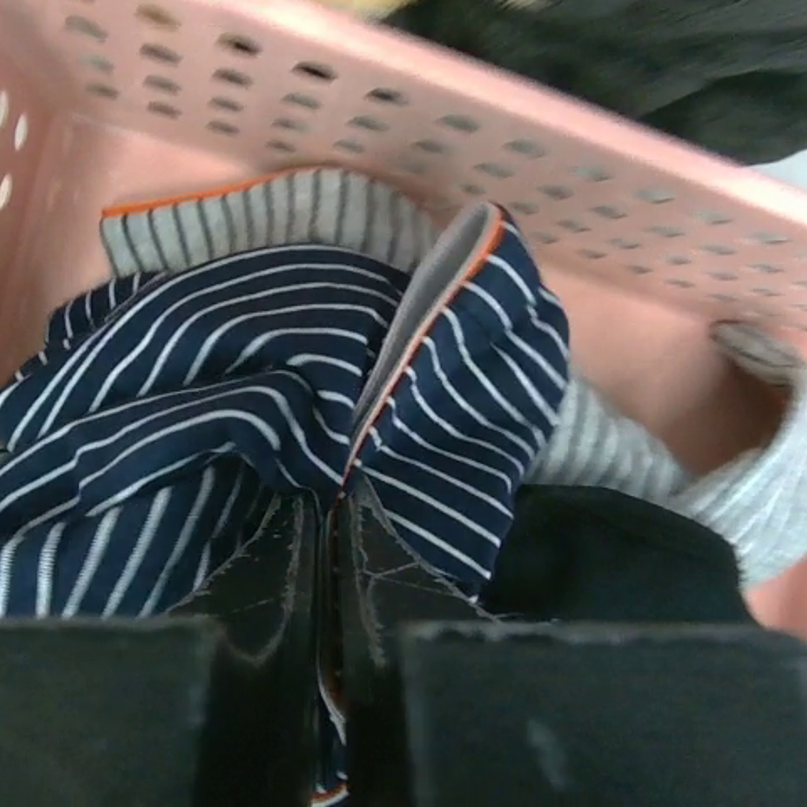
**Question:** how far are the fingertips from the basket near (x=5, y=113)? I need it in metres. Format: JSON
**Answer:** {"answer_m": 0.106}

